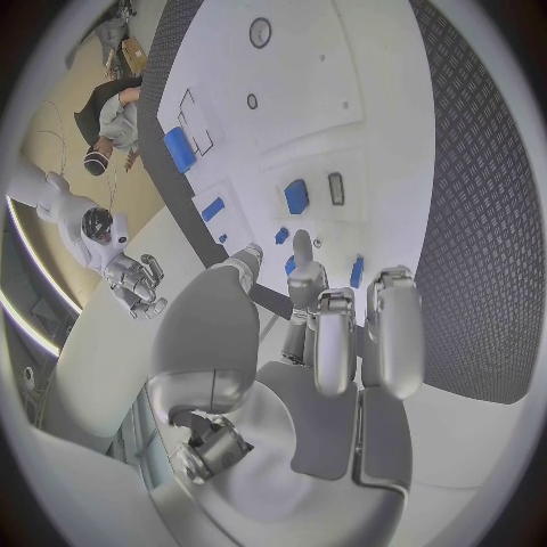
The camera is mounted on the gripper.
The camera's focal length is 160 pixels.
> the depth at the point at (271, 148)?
12.8 cm
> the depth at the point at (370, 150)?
8.4 cm
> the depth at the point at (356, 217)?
12.0 cm
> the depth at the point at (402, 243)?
10.7 cm
